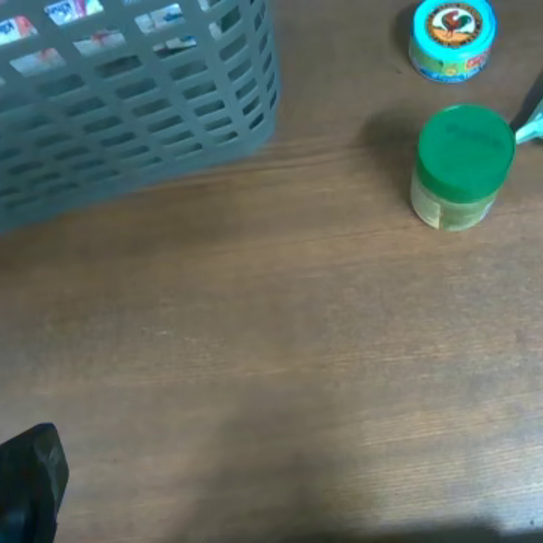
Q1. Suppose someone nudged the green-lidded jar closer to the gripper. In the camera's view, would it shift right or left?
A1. left

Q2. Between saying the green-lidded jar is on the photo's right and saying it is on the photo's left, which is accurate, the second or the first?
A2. the first

